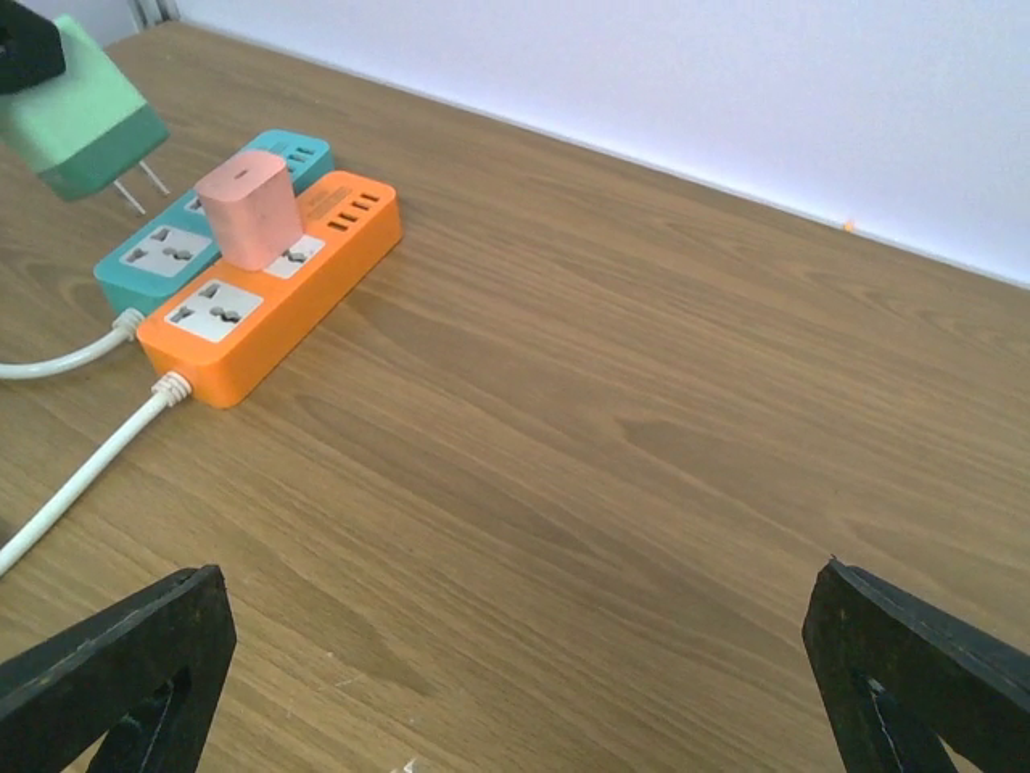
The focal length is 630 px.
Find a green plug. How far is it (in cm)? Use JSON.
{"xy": [89, 121], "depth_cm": 20.4}
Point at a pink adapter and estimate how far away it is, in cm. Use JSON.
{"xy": [250, 210], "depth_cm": 29.3}
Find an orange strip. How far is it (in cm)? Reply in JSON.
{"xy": [267, 298], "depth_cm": 30.4}
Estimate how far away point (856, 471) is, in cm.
29.6
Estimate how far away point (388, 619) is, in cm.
24.1
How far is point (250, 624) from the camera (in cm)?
23.6
